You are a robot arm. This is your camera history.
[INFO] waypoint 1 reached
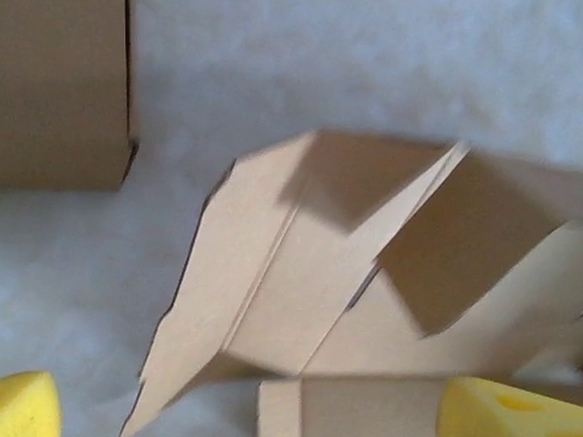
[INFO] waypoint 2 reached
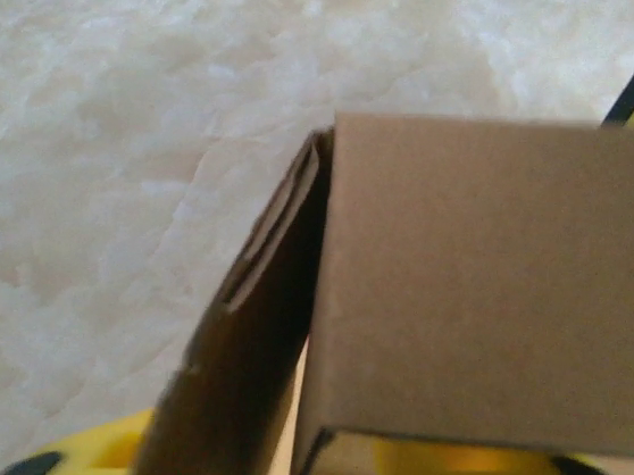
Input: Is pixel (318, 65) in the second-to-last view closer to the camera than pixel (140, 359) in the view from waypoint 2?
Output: nope
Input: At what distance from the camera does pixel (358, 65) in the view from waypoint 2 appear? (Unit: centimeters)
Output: around 27.1 centimeters
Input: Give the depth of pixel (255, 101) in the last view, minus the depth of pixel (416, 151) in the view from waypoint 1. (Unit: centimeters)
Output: 7.6 centimeters
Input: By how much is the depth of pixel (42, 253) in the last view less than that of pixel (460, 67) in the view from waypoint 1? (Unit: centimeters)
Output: 24.4 centimeters
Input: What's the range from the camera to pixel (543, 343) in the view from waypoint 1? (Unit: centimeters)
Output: around 30.5 centimeters
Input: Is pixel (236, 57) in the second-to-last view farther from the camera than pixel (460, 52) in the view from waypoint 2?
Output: yep
